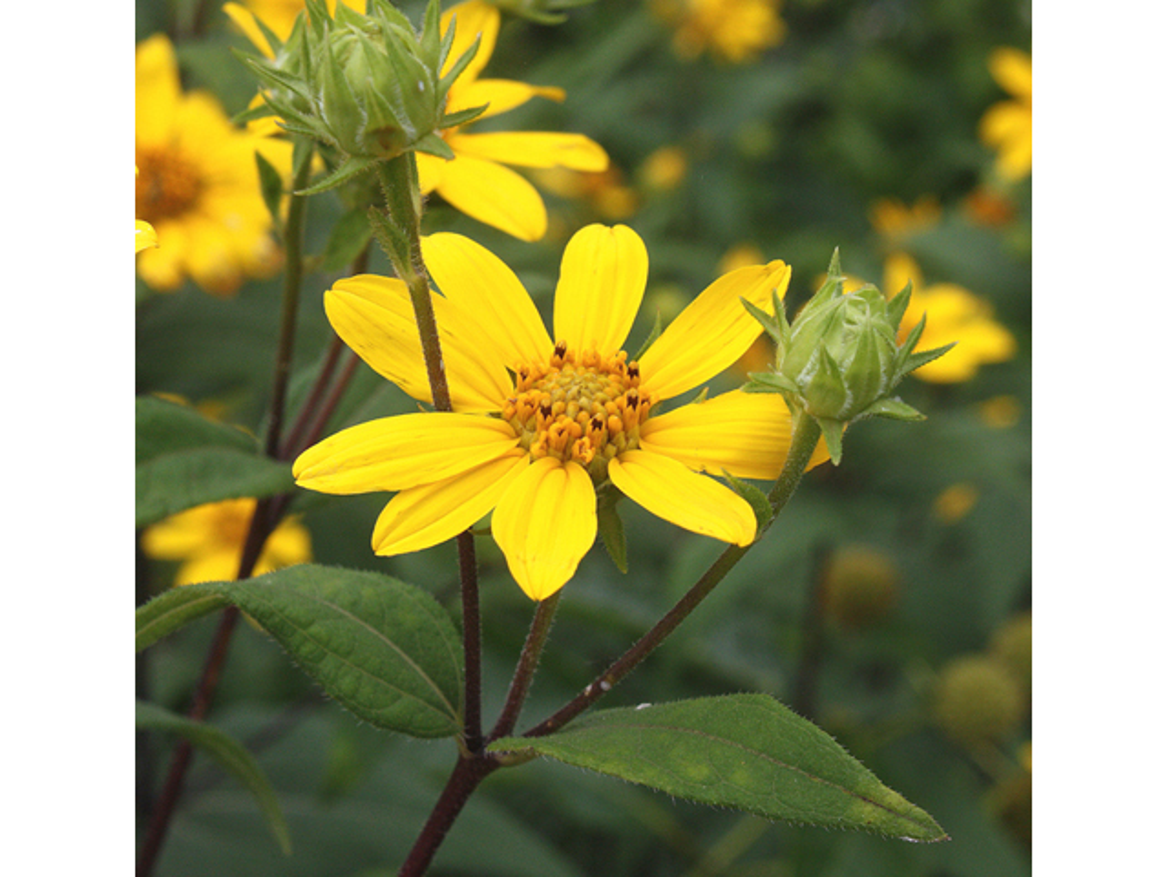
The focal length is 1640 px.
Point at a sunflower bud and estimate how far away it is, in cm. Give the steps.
Position in the image: (841, 357)
Edges: (744, 388), (947, 348)
Size in the image = sqrt((947 - 744)^2 + (388 - 348)^2) = 207 px
Real size: about 2.6 cm
Depth = focal length * real size / size in the image = 1640 * 2.6 / 207 = 20.6 cm
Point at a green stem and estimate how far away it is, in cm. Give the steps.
Position in the image: (696, 591)
Edges: (550, 733), (817, 426)
Size in the image = sqrt((817 - 550)^2 + (733 - 426)^2) = 407 px
Real size: about 5.2 cm
Depth = focal length * real size / size in the image = 1640 * 5.2 / 407 = 21.0 cm
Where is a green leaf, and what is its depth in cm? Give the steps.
Position in the image: (735, 764)
Edges: (490, 746), (947, 837)
Size in the image = sqrt((947 - 490)^2 + (837 - 746)^2) = 466 px
Real size: about 5.7 cm
Depth = focal length * real size / size in the image = 1640 * 5.7 / 466 = 20.1 cm
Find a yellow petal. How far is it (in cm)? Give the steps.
Position in the image: (402, 452)
Edges: (293, 472), (514, 432)
Size in the image = sqrt((514 - 293)^2 + (472 - 432)^2) = 225 px
Real size: about 2.8 cm
Depth = focal length * real size / size in the image = 1640 * 2.8 / 225 = 20.4 cm
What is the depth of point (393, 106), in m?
0.191
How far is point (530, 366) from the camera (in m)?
0.232
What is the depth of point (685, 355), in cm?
22.9
